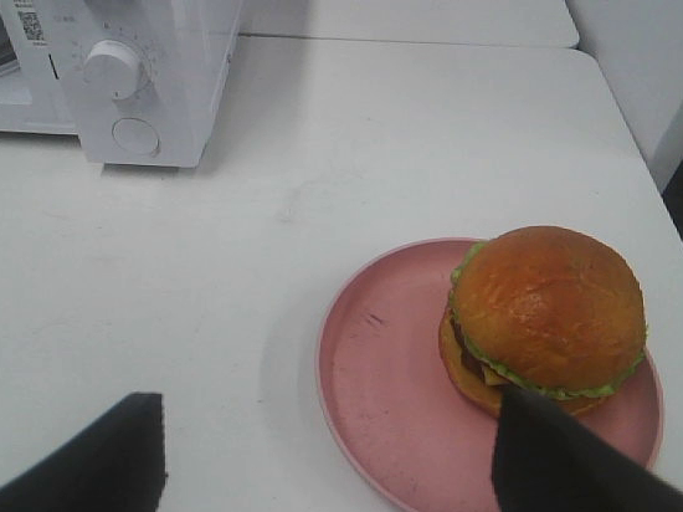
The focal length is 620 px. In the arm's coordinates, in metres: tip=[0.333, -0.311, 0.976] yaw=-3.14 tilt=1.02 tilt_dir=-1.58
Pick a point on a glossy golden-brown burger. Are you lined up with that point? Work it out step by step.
Glossy golden-brown burger: at (544, 317)
Going straight down, the gripper lands: below the image
Error right in the image ≈ 0.116 m
Error up in the image ≈ 0.127 m
Image right, in the arm's axes = (cos(yaw), sin(yaw)) = (cos(-3.14), sin(-3.14)) = (-1.000, -0.002)
Image up, in the arm's axes = (-sin(yaw), cos(yaw)) = (0.002, -1.000)
Move = error right × image right + error up × image up = 0.116 × (-1.000, -0.002) + 0.127 × (0.002, -1.000) = (-0.116, -0.127) m
Target = tip + move = (0.333, -0.311) + (-0.116, -0.127) = (0.217, -0.438) m
Length of the move = √((-0.116)² + (-0.127)²) = 0.172 m
Lined up (within 0.02 m)? 0.172 ≥ 0.02, so no
